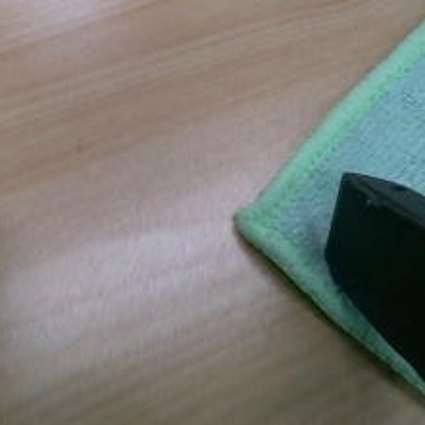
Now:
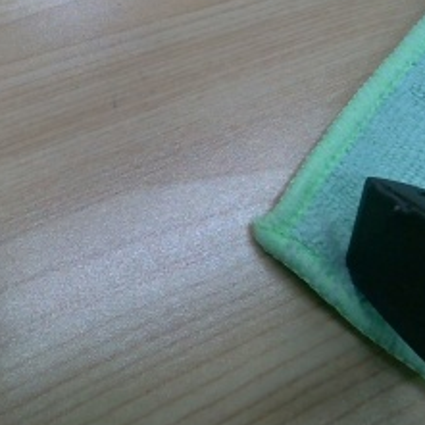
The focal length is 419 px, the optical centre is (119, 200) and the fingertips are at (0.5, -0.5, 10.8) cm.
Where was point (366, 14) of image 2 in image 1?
[340, 50]
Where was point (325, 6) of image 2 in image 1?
[299, 42]
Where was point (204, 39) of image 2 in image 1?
[174, 79]
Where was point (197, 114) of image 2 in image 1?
[166, 157]
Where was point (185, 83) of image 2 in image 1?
[154, 125]
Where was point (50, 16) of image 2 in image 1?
[16, 57]
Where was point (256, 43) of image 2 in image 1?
[227, 82]
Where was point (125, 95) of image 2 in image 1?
[92, 139]
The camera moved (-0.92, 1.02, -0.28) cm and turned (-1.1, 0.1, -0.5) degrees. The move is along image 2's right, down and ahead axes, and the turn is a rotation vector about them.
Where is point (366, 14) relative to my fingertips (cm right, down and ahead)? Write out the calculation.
Match in image 1: (340, 50)
Lens distortion: small
Without the rotation = (340, 50) rotated by (1.1, -0.1, 0.5) degrees = (342, 43)
Shift in y = 43 - 14 = 29 px
Pixels from centre = 43 - 200 = -157 px
Depth = (focal length × move down - pixels from centre × move ahead) / shift = (419 × 1.02 - (-157) × (-0.28)) / 29 = (427.38 - 43.96) / 29 = 383.42 / 29 = 13.2 cm
Right of the camera = (x - centre x) × depth / focal length = (366 - 119) × 13.2 / 419 = 7.8 cm
Down from the camera = (y - centre y) × depth / focal length = (14 - 200) × 13.2 / 419 = -5.9 cm
Offset = (right, down, depth) - fingertips = (7.8, -5.9, 13.2) - (0.5, -0.5, 10.8) = (7.3, -5.4, 2.4) cm
Is that point where the fingertips would close? no
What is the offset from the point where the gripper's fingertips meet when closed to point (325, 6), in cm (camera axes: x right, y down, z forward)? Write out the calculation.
Match in image 1: (299, 42)
Lens distortion: small
Without the rotation = (299, 42) rotated by (1.1, -0.1, 0.5) degrees = (301, 34)
Shift in y = 34 - 6 = 28 px
Pixels from centre = 34 - 200 = -166 px
Depth = (focal length × move down - pixels from centre × move ahead) / shift = (419 × 1.02 - (-166) × (-0.28)) / 28 = (427.38 - 46.48) / 28 = 380.9 / 28 = 13.6 cm
Right of the camera ≈ 6.8 cm
Down from the camera ≈ -6.4 cm
Offset = (right, down, depth) - fingertips = (6.8, -6.4, 13.6) - (0.5, -0.5, 10.8) = (6.3, -5.9, 2.8) cm
Is that point where the fingertips would close? no
